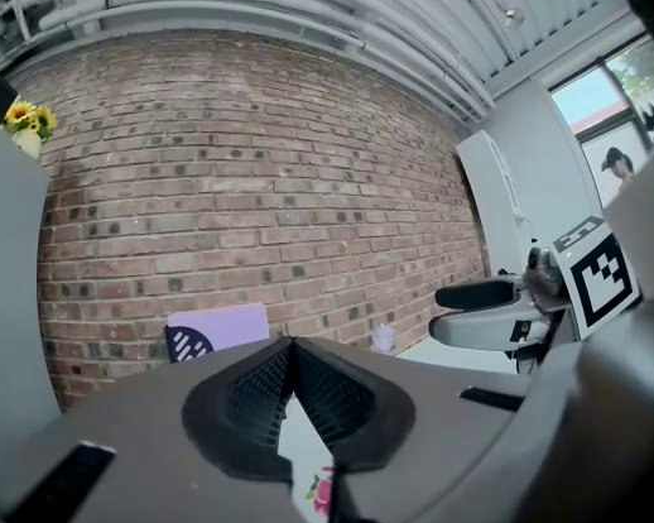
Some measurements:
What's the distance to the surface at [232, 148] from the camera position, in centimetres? 53.0
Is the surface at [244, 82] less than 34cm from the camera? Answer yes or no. No.
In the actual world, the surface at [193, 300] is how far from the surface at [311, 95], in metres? 1.006
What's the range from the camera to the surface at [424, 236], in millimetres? 960
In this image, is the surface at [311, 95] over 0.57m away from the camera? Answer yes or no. Yes.
